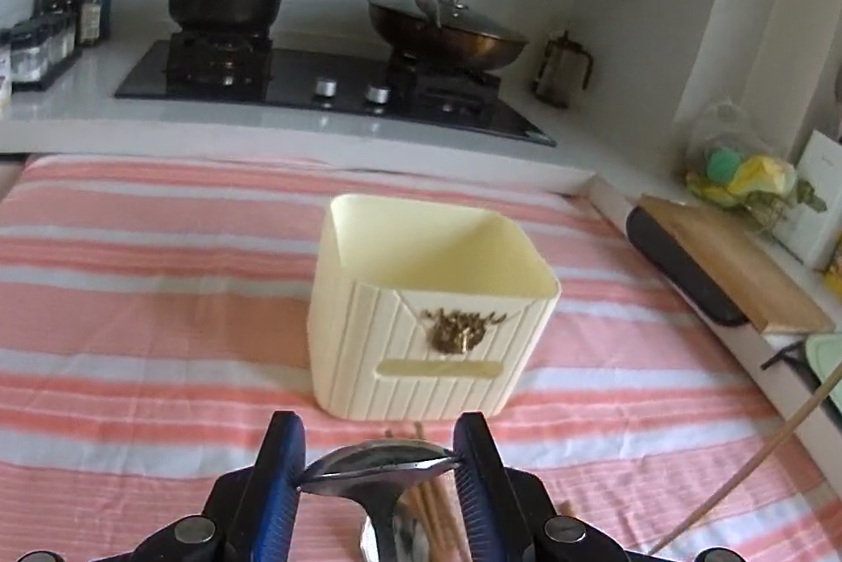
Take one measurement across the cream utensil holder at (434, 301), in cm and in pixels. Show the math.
Actual span ~ 18.0 cm
Opposite edges: (420, 420), (445, 204)
Span in pixels = sqrt((445 - 420)**2 + (420 - 204)**2) = 217 px
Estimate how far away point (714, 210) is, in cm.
83.7
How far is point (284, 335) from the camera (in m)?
0.455
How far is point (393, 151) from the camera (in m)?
0.757
